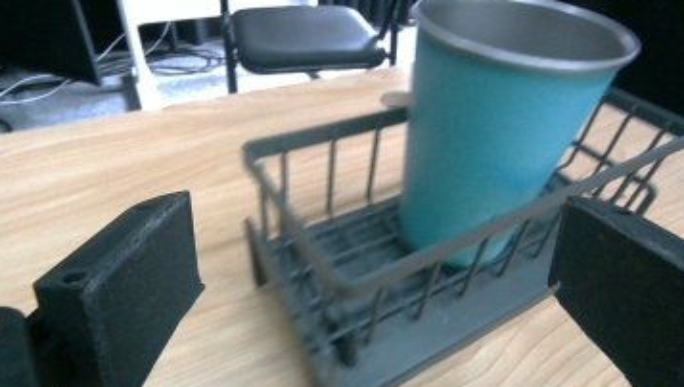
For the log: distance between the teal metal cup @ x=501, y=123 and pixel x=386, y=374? 12.7 cm
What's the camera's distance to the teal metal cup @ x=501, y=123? 15.5 cm
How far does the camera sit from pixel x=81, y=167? 33.4 cm
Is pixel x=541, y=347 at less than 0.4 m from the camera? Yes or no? yes
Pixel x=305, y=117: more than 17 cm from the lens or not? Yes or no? yes
